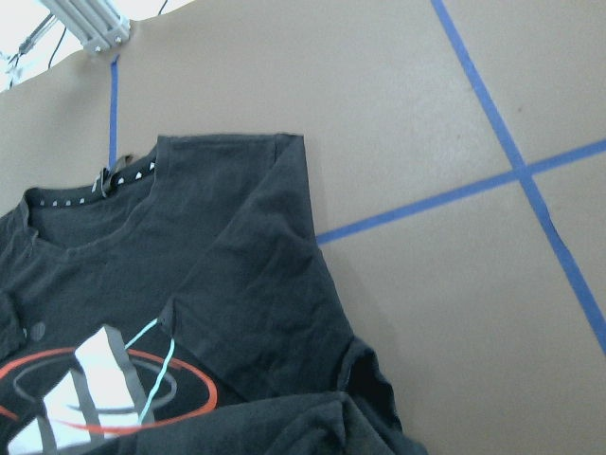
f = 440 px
[request] whats closer to the camera the point at (527, 213) or the point at (296, 182)
[1] the point at (296, 182)
[2] the point at (527, 213)
[reply] 2
[request] Range to the point at (551, 223)?
[1] 3.9 in
[2] 13.0 in
[3] 7.1 in
[4] 23.8 in
[reply] 2
[request] What's the depth to the point at (5, 221)?
[1] 20.5 in
[2] 36.7 in
[reply] 1
[request] What distance is there between the point at (551, 223) and the point at (384, 38)?
[1] 10.0 in
[2] 6.0 in
[reply] 1
[request] If you stretched a string from the point at (414, 329) straight to the point at (296, 182), how long would it be?
[1] 6.7 in
[2] 1.4 in
[3] 3.1 in
[4] 0.7 in
[reply] 1
